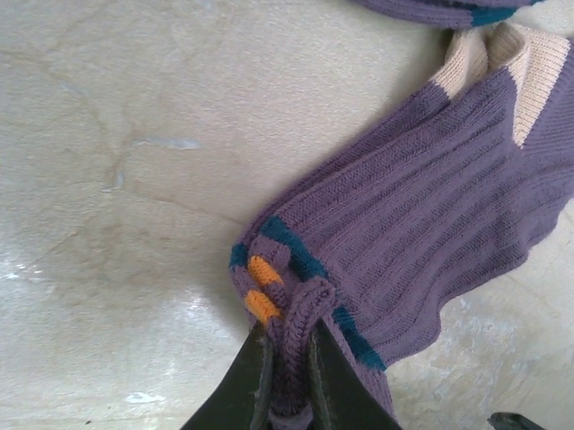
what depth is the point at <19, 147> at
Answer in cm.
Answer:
Roughly 8.8 cm.
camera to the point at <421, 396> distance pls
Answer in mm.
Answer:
Roughly 177 mm.
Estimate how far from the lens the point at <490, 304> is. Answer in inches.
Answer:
Roughly 7.2 in.
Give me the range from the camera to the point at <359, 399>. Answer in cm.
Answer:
Roughly 5.6 cm.
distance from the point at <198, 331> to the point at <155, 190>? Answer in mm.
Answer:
Roughly 50 mm.
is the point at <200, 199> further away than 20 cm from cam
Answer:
No.
